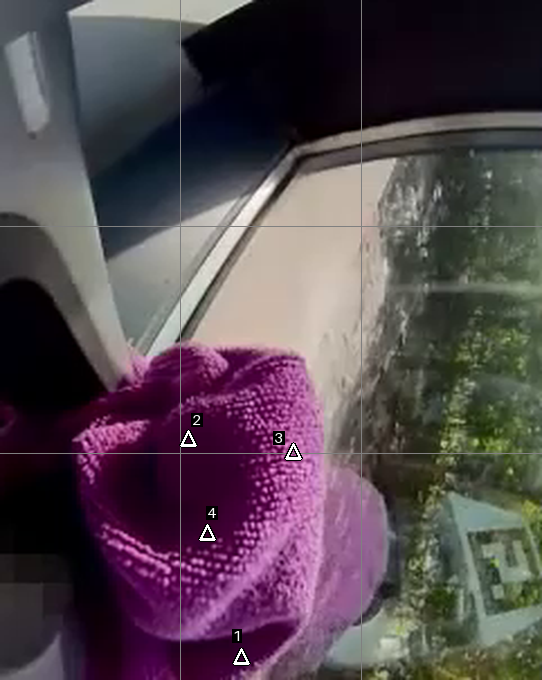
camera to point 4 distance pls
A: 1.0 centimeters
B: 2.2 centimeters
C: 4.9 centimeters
C
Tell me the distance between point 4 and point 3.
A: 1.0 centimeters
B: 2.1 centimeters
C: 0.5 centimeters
B
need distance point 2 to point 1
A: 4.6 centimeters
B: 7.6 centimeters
A
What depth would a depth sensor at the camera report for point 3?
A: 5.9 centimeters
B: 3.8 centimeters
A
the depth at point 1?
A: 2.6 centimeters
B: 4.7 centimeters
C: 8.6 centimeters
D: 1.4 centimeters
B
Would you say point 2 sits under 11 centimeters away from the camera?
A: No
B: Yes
B
